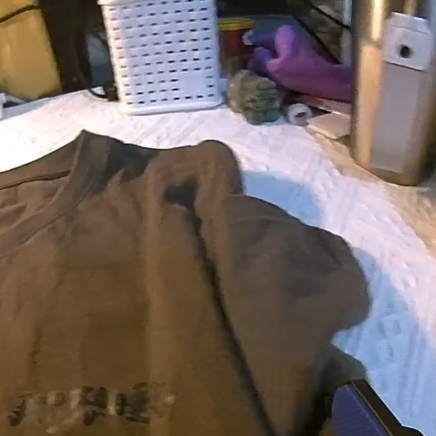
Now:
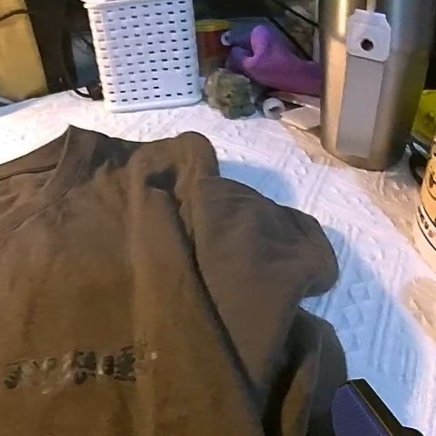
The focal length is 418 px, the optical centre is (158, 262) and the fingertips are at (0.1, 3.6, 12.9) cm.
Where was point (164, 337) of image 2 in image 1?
[182, 378]
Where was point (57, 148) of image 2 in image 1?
[70, 153]
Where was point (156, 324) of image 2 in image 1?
[174, 362]
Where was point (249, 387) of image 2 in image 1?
out of view
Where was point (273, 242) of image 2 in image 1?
[302, 273]
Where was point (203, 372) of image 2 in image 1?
[224, 421]
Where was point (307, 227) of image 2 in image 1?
[337, 252]
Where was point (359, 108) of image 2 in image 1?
[394, 120]
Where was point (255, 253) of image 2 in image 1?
[283, 287]
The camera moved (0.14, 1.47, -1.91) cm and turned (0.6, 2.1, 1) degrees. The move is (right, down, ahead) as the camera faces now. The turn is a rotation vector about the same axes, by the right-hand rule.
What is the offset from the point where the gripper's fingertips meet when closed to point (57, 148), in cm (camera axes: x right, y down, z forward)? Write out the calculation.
In image 1: (70, 153)
Lens distortion: too large to triangulate
Depth ≈ 32.2 cm
Right of the camera ≈ -8.2 cm
Down from the camera ≈ -9.2 cm
Offset = (right, down, depth) − fingertips = (-8.2, -9.2, 32.2) − (0.1, 3.6, 12.9) = (-8.3, -12.8, 19.3) cm
If I closed now, would that point be between the fingertips? no
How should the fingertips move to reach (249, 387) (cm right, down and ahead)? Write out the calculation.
In image 1: out of view, so can't triangulate
Depth ≈ 14.5 cm
Right of the camera ≈ 3.3 cm
Down from the camera ≈ 4.6 cm
Offset = (right, down, depth) − fingertips = (3.3, 4.6, 14.5) − (0.1, 3.6, 12.9) = (3.2, 1.0, 1.6) cm
If I closed now, would that point be between the fingertips? maybe
